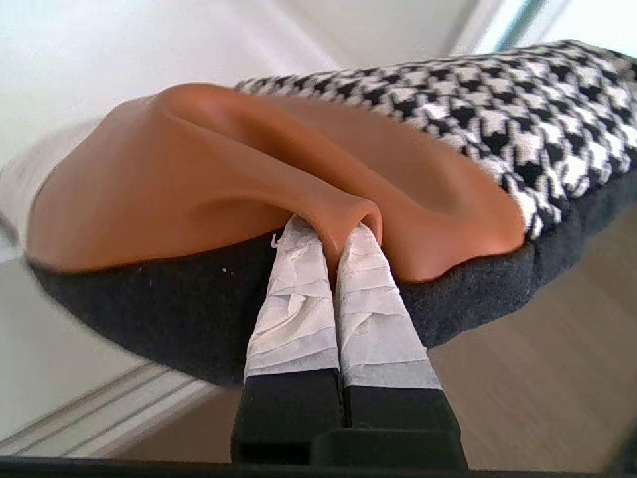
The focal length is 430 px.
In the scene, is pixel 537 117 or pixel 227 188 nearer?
pixel 227 188

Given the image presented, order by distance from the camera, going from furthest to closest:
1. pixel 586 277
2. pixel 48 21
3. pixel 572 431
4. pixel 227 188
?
pixel 586 277 > pixel 572 431 > pixel 48 21 > pixel 227 188

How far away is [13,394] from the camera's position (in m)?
0.684

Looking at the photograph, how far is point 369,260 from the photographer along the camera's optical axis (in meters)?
0.114

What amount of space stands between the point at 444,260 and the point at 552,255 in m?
0.079

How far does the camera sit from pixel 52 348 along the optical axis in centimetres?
74.6

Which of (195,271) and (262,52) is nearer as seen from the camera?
(195,271)

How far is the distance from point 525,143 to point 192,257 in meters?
0.166

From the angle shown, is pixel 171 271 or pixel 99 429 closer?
pixel 171 271

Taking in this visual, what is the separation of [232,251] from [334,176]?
1.70 inches

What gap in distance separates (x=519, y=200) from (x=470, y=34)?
0.409 m

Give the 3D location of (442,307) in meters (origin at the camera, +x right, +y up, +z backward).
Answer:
(0.043, -0.024, -0.156)

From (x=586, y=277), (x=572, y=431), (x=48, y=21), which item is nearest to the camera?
(x=48, y=21)

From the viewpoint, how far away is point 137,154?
156mm

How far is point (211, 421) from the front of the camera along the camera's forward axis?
0.830 meters

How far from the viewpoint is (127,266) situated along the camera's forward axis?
0.146 m

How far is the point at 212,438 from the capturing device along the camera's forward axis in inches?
31.95

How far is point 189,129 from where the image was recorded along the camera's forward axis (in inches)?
5.81

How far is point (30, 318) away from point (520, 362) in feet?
3.803

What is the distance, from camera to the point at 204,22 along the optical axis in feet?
2.257

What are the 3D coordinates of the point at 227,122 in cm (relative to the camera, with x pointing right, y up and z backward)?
(-3.3, 4.2, -15.4)

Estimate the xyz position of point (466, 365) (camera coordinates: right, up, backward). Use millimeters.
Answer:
(366, -317, -1114)

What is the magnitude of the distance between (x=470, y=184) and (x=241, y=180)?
0.101 m
